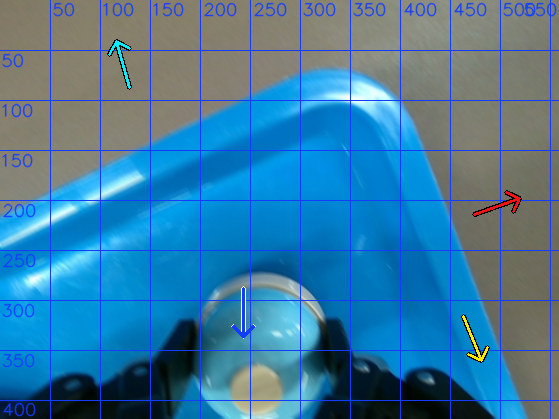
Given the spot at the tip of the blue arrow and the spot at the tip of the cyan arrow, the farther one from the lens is the spot at the tip of the cyan arrow.
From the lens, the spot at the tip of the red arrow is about 16.6 cm away.
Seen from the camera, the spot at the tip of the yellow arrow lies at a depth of 14.7 cm.
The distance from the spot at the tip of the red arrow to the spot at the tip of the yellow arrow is 8.0 cm.
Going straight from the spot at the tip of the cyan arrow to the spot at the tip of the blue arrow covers 15.3 cm.
